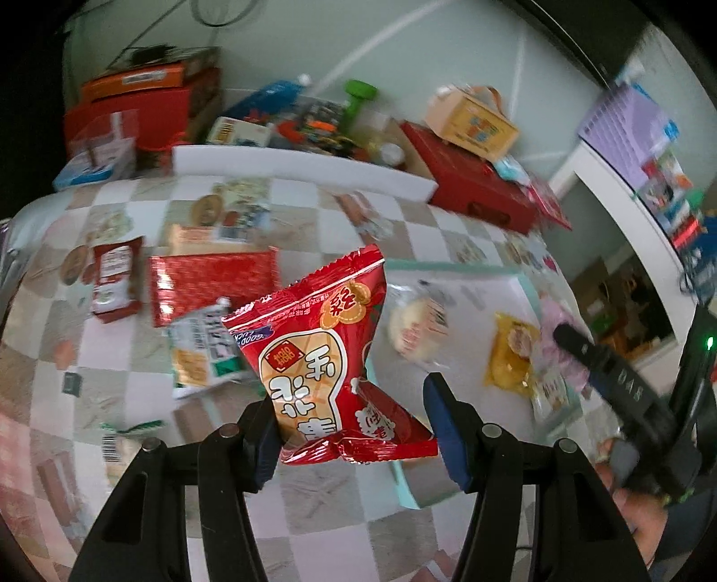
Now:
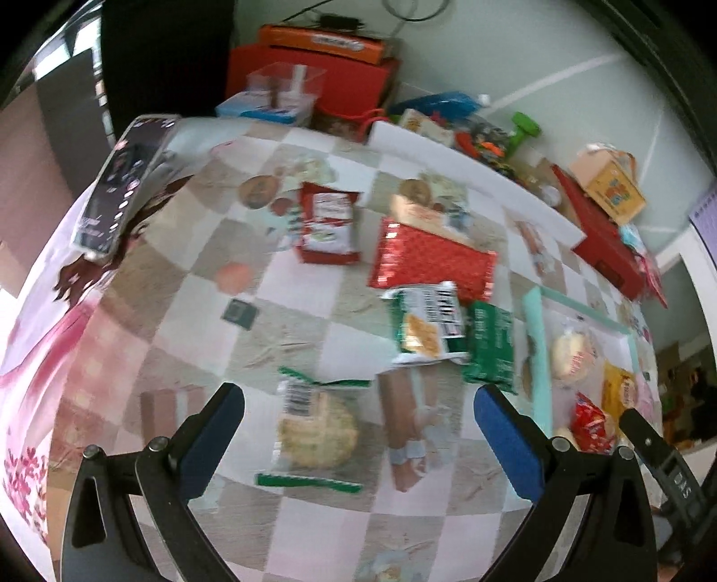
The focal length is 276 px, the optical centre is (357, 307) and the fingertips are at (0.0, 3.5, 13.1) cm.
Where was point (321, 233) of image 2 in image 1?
[104, 294]
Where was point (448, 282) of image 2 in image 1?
[224, 298]
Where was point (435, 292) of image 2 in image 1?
[204, 315]
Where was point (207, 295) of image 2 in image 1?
[52, 375]
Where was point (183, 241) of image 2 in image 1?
[28, 335]
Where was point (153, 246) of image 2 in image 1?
[11, 347]
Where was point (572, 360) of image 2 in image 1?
[405, 334]
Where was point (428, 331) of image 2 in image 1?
[196, 360]
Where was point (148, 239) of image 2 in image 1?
[6, 343]
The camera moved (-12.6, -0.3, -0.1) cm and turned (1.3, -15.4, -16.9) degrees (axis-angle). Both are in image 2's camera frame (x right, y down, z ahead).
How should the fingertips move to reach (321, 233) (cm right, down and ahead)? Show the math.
Match in image 1: (104, 294)
Lens distortion: too large to triangulate
Estimated depth ≈ 21.5 cm
Right of the camera ≈ -2.8 cm
Down from the camera ≈ -6.0 cm
From the fingertips = (right, down, depth) - fingertips = (-2.8, -6.0, 21.5) - (0.0, 3.5, 13.1) = (-2.8, -9.5, 8.4) cm
Between the fingers? no
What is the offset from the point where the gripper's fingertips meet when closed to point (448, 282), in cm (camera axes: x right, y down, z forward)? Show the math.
Match in image 1: (224, 298)
Lens distortion: too large to triangulate
Estimated depth ≈ 23.2 cm
Right of the camera ≈ 8.0 cm
Down from the camera ≈ -2.2 cm
From the fingertips = (right, down, depth) - fingertips = (8.0, -2.2, 23.2) - (0.0, 3.5, 13.1) = (8.0, -5.7, 10.1) cm
Between the fingers? no
